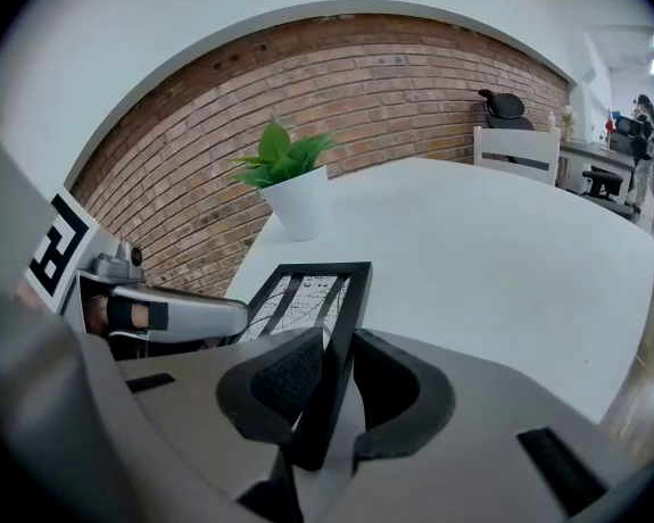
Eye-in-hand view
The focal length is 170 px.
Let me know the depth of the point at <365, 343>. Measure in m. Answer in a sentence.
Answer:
The point at <365, 343> is at a depth of 0.092 meters.
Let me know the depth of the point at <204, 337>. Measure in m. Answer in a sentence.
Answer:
Looking through the camera, the point at <204, 337> is about 0.101 meters away.
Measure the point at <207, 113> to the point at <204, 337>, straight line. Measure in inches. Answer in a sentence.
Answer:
The distance of the point at <207, 113> from the point at <204, 337> is about 33.4 inches.
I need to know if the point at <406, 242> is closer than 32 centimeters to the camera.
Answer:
yes
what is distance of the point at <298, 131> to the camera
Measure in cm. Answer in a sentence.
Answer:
Measured from the camera, the point at <298, 131> is 57.6 centimeters away.
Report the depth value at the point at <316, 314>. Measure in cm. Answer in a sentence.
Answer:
The point at <316, 314> is at a depth of 13.1 centimeters.
